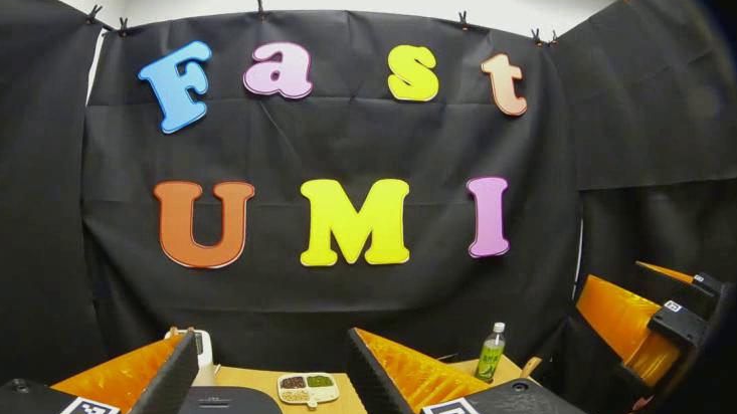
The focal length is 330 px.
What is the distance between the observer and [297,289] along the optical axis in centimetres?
89.7

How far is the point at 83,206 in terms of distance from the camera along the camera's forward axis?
73.5 cm

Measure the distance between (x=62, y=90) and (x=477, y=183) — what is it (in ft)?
4.532

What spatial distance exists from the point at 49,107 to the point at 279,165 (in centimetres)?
77.2

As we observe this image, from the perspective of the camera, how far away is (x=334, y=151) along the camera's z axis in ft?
3.050

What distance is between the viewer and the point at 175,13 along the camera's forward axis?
91.0 cm

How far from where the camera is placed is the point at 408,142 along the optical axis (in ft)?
3.178

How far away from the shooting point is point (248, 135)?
88.9 centimetres

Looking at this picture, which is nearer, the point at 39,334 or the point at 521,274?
the point at 39,334

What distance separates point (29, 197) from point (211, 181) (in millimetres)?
573

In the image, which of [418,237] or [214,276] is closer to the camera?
[214,276]

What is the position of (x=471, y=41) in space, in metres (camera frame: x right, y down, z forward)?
(0.443, -0.699, 1.049)

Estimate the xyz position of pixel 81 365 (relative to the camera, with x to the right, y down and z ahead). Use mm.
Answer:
(-858, 618, 593)

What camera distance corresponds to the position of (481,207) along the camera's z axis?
1002 mm

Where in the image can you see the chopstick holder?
(201, 351)

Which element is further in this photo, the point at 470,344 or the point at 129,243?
the point at 470,344

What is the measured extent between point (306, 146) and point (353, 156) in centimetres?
14.5

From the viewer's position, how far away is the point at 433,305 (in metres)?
0.975
